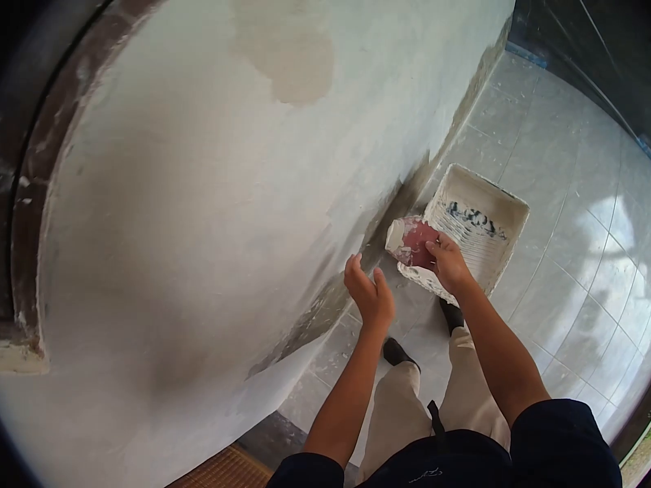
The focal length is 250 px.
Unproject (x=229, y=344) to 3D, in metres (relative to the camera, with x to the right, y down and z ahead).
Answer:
(-0.168, 0.171, 0.384)

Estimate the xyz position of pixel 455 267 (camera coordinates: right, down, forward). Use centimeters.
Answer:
(22.4, 4.1, 38.8)

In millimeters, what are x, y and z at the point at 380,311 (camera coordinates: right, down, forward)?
(94, 117, 414)

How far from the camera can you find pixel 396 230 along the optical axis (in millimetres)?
493

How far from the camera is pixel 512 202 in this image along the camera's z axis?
568mm

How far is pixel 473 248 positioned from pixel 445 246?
272mm

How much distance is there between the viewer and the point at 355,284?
0.46 metres

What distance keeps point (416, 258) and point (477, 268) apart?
28.6cm

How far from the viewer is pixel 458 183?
2.205 feet

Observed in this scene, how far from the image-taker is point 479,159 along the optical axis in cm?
105.3

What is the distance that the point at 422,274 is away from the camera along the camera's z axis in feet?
2.17

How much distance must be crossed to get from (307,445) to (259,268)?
0.27m

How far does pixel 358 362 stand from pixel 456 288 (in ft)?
0.70

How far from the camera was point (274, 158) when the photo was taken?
0.24 metres

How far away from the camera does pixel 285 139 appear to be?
237 mm

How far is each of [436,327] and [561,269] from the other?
0.75 metres

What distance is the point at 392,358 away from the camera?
42.54 inches

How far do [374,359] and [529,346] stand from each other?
105.9 cm
